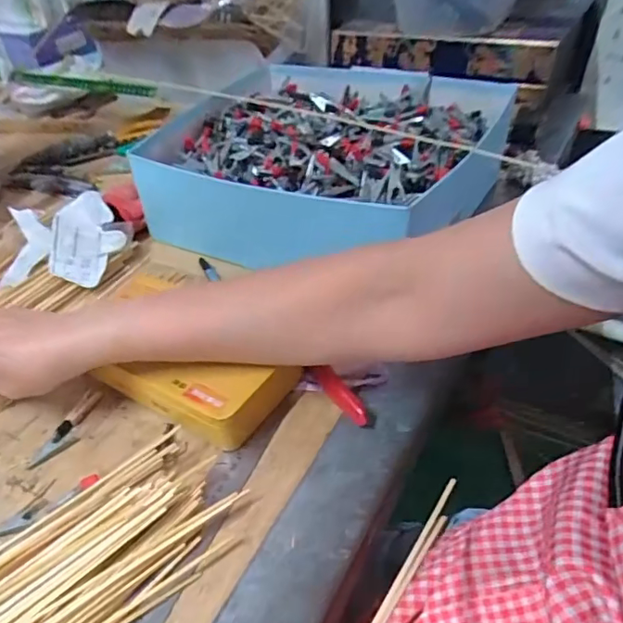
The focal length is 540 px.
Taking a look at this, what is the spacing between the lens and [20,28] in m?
1.08

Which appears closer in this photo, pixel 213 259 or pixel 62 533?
pixel 62 533

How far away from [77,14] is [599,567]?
96.5 centimetres

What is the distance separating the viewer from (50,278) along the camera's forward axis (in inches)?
20.61

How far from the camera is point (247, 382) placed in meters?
0.39

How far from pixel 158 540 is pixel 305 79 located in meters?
0.60

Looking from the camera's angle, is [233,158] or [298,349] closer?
[298,349]

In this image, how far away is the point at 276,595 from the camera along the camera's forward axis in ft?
0.98

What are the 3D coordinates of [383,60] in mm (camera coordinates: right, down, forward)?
(91, -334, 823)

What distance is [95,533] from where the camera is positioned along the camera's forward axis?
0.31 meters

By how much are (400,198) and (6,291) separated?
15.33 inches

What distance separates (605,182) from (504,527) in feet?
0.77

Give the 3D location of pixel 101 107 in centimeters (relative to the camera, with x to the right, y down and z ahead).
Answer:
(-36.1, -33.4, 94.1)

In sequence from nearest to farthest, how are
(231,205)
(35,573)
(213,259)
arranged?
1. (35,573)
2. (231,205)
3. (213,259)

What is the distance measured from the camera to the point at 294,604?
295 mm

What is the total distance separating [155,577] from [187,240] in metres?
0.37

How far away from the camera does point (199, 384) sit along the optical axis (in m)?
0.39

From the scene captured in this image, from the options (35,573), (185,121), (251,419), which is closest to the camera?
(35,573)

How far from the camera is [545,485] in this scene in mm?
388

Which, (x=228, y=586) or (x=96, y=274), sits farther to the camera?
(x=96, y=274)

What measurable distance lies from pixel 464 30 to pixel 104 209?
0.52 metres

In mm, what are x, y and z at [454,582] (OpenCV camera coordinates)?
(95, 183, 345)

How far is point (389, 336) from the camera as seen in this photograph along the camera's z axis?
0.35m
